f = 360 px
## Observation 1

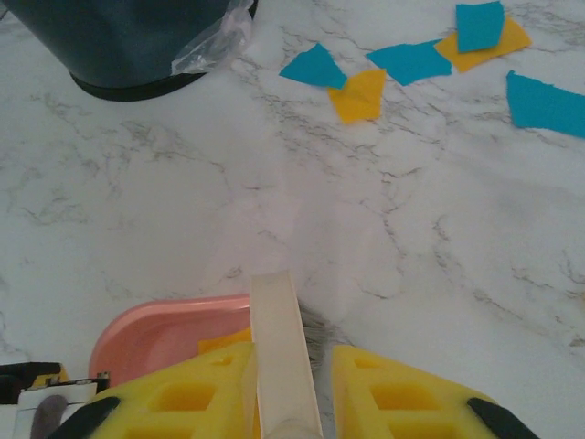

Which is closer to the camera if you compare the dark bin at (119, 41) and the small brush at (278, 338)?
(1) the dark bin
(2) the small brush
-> 2
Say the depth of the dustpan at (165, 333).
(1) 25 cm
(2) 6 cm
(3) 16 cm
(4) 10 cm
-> 1
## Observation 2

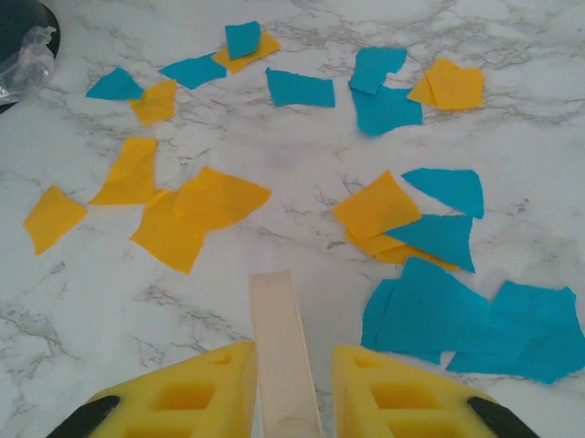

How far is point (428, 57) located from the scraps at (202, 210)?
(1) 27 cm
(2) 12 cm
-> 1
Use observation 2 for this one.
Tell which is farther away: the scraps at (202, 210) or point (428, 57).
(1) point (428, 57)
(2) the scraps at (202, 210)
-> 1
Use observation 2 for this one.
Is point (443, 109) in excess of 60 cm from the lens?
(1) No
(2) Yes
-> 1
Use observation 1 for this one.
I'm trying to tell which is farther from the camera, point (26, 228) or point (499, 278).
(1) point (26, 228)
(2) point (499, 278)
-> 1
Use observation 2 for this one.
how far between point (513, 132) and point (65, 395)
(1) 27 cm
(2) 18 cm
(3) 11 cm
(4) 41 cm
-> 4
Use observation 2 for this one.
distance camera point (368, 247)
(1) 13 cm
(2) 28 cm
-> 2
